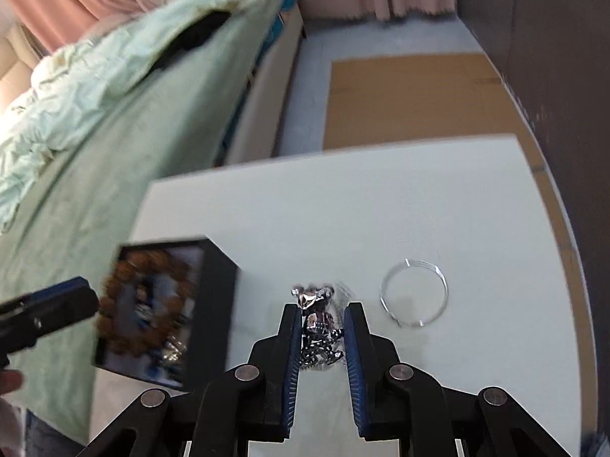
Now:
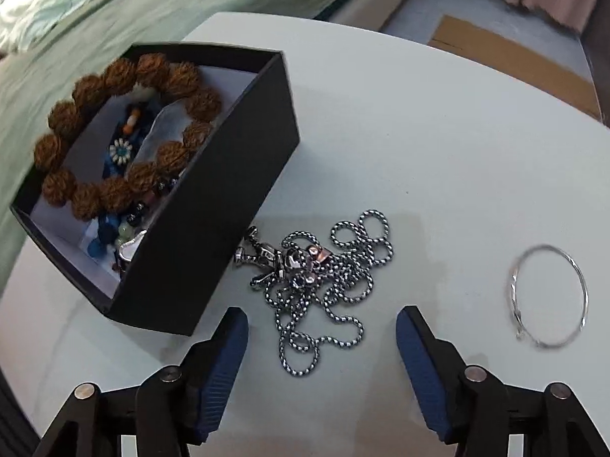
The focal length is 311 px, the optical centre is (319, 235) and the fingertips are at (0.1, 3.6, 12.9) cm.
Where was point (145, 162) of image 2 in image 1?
[162, 313]
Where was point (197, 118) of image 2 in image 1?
[179, 280]
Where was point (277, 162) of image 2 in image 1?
[230, 289]
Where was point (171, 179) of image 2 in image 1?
[179, 317]
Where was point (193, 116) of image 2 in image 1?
[176, 279]
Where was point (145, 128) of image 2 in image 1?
[152, 294]
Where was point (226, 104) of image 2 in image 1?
[192, 265]
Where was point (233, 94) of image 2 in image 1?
[193, 259]
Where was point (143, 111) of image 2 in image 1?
[146, 285]
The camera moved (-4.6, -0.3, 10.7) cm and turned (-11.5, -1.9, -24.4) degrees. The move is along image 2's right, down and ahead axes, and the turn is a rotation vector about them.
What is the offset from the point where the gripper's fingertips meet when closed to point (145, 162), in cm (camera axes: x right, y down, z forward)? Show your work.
Same point in image 1: (162, 313)
Lens distortion: too large to triangulate
Depth ≈ 13.8 cm
Right of the camera ≈ -8.9 cm
Down from the camera ≈ -3.7 cm
From the fingertips = (right, down, depth) − fingertips = (-8.9, -3.7, 13.8) − (0.1, 3.6, 12.9) = (-9.0, -7.3, 0.9) cm
Between the fingers? no
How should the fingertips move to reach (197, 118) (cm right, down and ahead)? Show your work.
Same point in image 1: (179, 280)
Lens distortion: too large to triangulate
Depth ≈ 14.2 cm
Right of the camera ≈ -6.2 cm
Down from the camera ≈ -6.0 cm
From the fingertips = (right, down, depth) − fingertips = (-6.2, -6.0, 14.2) − (0.1, 3.6, 12.9) = (-6.3, -9.6, 1.3) cm
Between the fingers? no
